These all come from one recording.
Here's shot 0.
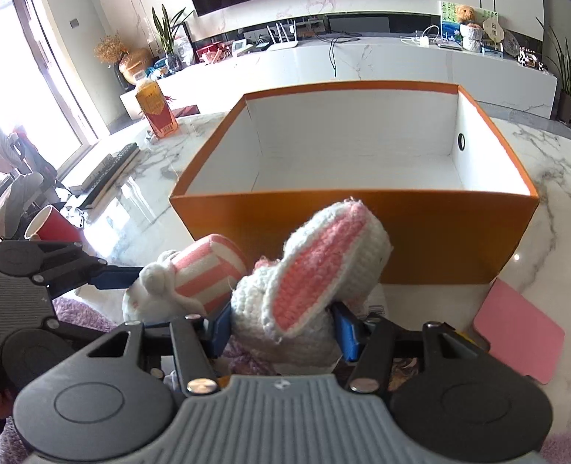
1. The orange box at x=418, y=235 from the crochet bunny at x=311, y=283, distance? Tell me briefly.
Close to 5 inches.
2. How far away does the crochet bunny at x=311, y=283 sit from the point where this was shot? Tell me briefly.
Depth: 4 inches.
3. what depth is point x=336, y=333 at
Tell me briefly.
4 inches.
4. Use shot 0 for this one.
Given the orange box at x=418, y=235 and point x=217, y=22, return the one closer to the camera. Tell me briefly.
Looks like the orange box at x=418, y=235.
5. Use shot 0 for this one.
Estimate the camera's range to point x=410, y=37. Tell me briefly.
Somewhere near 52 inches.
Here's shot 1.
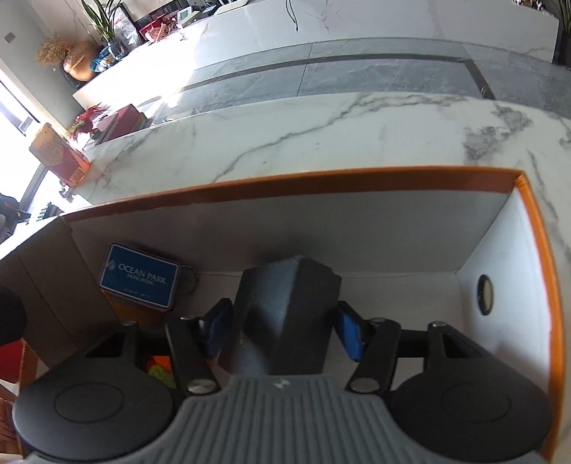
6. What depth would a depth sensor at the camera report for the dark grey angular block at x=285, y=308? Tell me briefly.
4 inches, roughly.
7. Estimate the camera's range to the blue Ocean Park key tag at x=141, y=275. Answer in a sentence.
That's 8 inches.
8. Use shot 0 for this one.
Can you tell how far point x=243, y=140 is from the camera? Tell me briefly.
About 13 inches.
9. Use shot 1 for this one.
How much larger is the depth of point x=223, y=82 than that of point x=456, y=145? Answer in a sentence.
It's 41 inches farther away.
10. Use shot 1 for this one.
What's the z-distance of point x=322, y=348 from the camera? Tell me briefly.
Depth: 5 inches.
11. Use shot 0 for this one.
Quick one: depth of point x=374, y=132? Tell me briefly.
13 inches, roughly.
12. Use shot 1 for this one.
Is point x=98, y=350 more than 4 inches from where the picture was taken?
No.
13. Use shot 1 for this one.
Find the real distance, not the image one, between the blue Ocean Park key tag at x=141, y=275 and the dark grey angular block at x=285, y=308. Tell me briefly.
Straight line: 5 inches.
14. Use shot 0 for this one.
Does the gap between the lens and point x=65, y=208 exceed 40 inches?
No.
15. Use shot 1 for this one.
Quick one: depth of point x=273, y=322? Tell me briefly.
Estimated at 5 inches.
